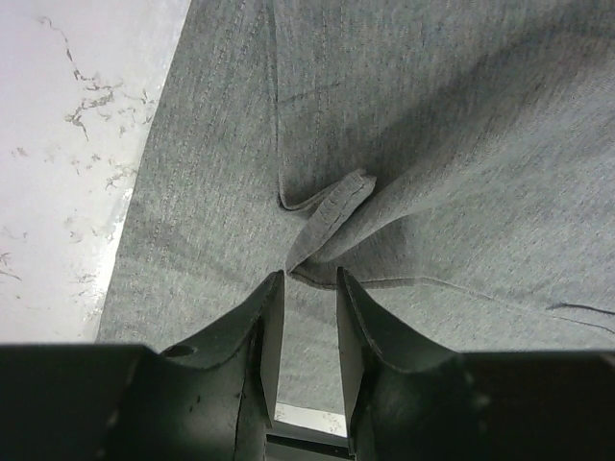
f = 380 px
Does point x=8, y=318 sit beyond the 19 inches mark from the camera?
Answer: no
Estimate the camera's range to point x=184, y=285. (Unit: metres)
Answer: 0.207 metres.
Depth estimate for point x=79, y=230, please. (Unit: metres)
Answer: About 0.182 metres.
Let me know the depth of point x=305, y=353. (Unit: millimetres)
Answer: Depth: 254 millimetres.
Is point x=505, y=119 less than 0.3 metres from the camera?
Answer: yes
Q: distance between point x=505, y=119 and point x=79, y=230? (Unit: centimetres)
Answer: Just about 19.1 centimetres.
